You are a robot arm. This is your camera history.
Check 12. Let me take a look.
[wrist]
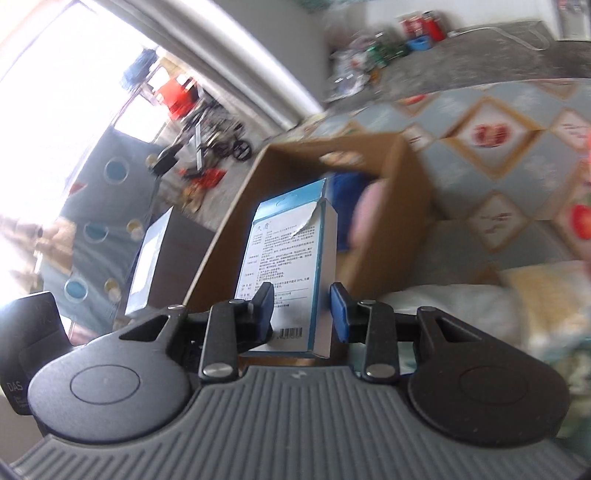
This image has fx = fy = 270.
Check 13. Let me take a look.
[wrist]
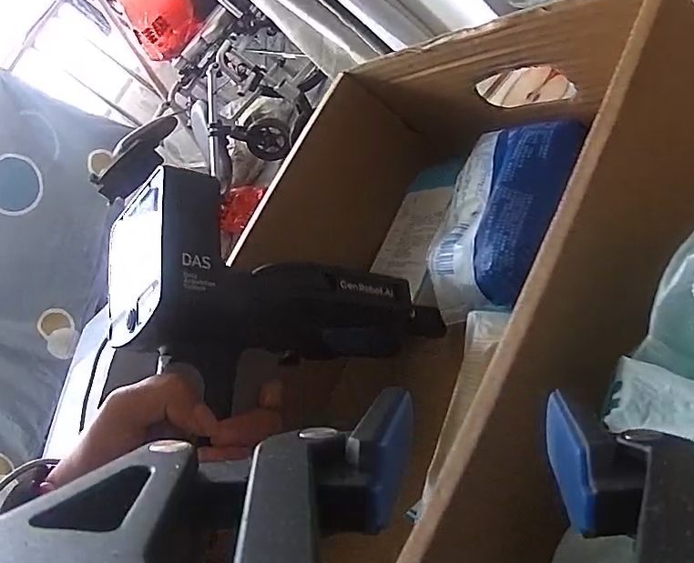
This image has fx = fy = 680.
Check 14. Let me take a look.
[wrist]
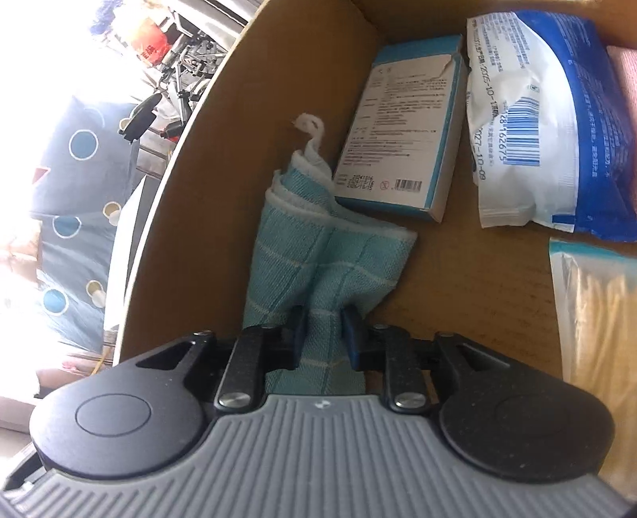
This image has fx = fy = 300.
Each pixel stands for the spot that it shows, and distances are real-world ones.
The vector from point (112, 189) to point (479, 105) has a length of 224 centimetres.
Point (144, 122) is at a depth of 150 centimetres.
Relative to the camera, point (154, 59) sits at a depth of 145 centimetres.
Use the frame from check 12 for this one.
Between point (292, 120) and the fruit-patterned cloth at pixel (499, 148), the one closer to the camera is the fruit-patterned cloth at pixel (499, 148).
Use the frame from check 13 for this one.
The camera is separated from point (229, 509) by 9 centimetres.
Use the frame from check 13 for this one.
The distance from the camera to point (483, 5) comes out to 163 centimetres.
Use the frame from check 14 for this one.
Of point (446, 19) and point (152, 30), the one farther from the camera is point (152, 30).
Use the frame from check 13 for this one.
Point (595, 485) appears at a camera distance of 9 centimetres.
